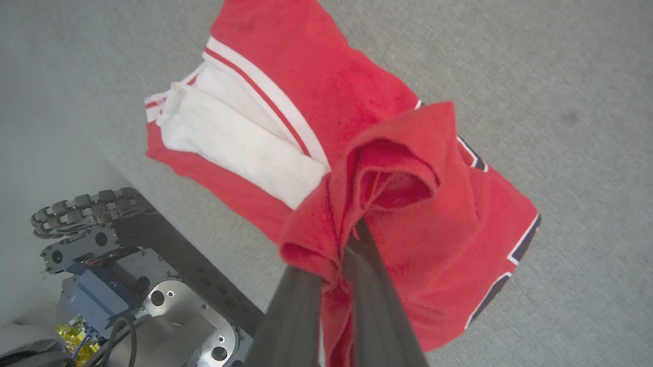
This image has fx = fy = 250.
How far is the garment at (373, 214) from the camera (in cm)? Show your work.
Actual span ≈ 25.1 cm
Endpoints: (211, 27), (468, 324)
Span in the image = √((468 - 211)² + (324 - 27)²) = 393 px
Distance = focal length · actual span / span in the image = 250 · 25.1 / 393 = 16.0 cm
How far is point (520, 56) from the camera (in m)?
0.170
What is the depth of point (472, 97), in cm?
17.2
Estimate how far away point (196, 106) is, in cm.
17.3
